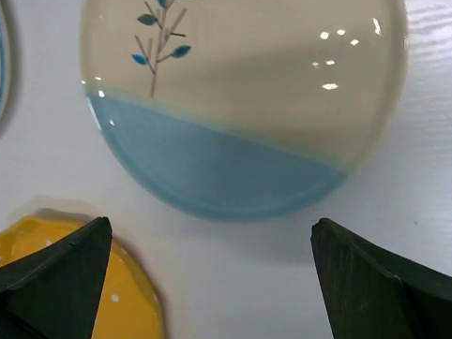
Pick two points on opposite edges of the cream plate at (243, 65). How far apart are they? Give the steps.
Physical span ≈ 21.1 cm
Edge pixels: (82, 81), (401, 81)
Apparent span = 401 - 82 = 319 px
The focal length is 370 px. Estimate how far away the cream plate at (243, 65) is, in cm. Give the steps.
Depth = focal length * physical span / apparent span = 370 * 21.1 / 319 = 24.5 cm
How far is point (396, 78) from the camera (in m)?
0.20
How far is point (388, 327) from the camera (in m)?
0.08
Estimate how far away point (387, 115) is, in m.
0.20
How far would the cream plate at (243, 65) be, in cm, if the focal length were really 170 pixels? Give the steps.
Depth = focal length * physical span / apparent span = 170 * 21.1 / 319 = 11.2 cm
